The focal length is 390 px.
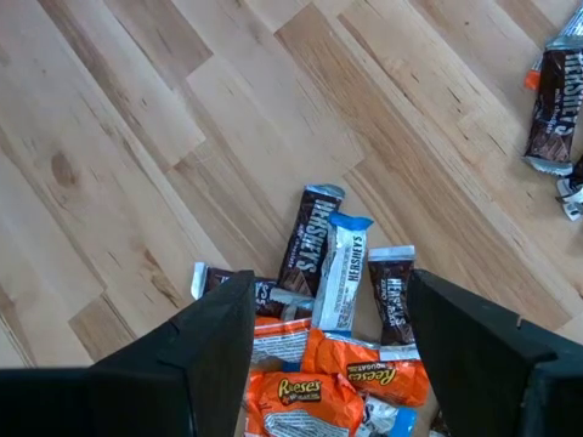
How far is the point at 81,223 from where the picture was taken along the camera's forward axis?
1.039ft

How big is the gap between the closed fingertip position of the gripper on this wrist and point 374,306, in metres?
0.176

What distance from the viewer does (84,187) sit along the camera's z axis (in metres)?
0.318

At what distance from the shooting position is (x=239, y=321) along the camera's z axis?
0.280 ft

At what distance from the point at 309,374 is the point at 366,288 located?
2.73 inches

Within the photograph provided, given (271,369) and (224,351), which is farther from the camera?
(271,369)

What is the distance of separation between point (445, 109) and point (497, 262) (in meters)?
0.112

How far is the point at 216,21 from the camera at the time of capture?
1.014 feet

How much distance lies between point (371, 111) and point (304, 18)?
8.8 cm

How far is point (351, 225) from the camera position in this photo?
26.8cm

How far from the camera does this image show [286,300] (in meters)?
0.275

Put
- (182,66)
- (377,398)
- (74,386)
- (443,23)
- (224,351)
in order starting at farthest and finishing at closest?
(182,66)
(443,23)
(377,398)
(224,351)
(74,386)

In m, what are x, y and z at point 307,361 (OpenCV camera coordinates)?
(0.011, 0.094, 0.259)

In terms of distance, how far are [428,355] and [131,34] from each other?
333 mm

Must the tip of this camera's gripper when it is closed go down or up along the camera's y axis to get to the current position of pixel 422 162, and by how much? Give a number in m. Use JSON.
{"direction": "up", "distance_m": 0.059}

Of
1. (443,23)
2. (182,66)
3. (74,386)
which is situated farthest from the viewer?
(182,66)

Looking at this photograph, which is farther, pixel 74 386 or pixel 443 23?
pixel 443 23

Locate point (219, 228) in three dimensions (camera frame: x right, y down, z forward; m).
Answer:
(-0.054, 0.008, 0.298)

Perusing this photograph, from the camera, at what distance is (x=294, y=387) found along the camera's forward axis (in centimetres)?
25.4

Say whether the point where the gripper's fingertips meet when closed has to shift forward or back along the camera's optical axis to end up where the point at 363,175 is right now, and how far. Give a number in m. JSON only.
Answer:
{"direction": "forward", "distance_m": 0.174}

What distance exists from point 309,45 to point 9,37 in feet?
0.851

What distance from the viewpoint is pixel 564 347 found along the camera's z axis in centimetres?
6.3

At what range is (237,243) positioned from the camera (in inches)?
11.60

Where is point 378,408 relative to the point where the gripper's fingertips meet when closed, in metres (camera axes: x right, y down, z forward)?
(0.044, 0.106, 0.149)

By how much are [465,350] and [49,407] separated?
0.226ft

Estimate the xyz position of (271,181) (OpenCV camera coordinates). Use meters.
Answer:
(-0.015, -0.027, 0.294)

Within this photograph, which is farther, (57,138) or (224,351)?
(57,138)
